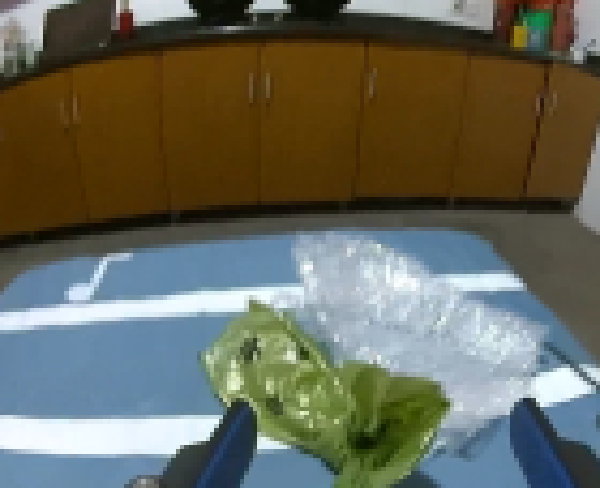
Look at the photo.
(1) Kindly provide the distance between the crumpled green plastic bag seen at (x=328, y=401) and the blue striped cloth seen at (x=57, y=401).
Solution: 18.7 cm.
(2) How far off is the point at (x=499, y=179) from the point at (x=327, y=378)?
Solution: 170.3 cm.
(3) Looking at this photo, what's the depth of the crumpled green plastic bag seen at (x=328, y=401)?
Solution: 19.9 cm.
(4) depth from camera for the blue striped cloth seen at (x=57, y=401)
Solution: 22.7 cm.
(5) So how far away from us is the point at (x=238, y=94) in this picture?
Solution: 140.2 cm.
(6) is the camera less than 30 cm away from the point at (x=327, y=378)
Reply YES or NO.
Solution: YES.
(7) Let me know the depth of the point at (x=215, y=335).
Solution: 28.3 cm.
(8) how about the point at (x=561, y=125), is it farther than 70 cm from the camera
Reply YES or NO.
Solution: YES.
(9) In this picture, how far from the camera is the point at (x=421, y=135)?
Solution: 152.9 cm.
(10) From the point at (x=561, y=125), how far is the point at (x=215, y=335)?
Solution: 182.4 cm.
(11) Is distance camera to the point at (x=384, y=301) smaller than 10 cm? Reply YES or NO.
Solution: NO.
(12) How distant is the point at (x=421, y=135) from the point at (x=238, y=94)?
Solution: 72.0 cm.
